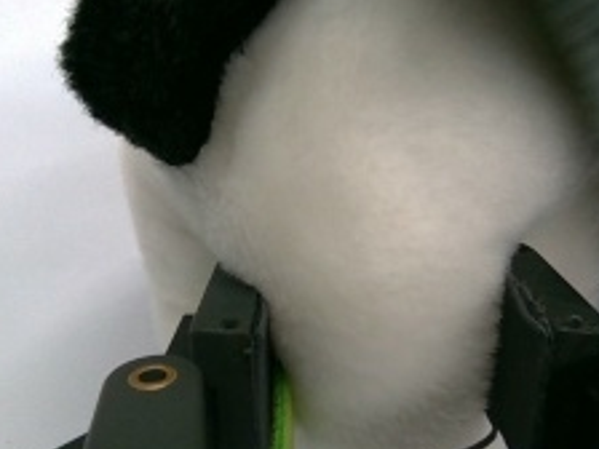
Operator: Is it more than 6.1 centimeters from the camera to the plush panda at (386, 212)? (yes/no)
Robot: Yes
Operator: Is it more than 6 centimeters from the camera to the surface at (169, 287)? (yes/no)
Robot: Yes
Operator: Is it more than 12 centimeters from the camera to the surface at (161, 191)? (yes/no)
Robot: No
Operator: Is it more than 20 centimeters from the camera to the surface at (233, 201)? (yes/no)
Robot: No
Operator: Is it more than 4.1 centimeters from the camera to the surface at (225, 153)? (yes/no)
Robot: Yes
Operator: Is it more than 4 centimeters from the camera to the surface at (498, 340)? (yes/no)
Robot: Yes
